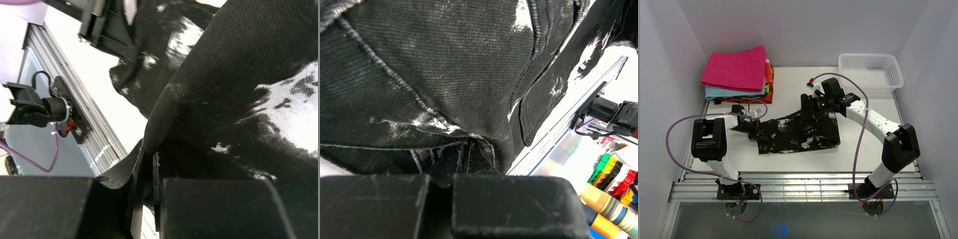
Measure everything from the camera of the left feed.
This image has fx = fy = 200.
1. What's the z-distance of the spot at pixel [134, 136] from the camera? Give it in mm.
approximately 393 mm
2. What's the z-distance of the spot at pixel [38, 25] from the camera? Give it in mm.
approximately 606 mm
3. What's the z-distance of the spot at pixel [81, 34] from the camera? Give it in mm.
approximately 283 mm
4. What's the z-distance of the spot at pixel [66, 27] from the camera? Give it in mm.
approximately 504 mm
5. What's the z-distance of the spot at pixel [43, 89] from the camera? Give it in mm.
approximately 609 mm
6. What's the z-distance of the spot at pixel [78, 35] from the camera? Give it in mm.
approximately 283 mm
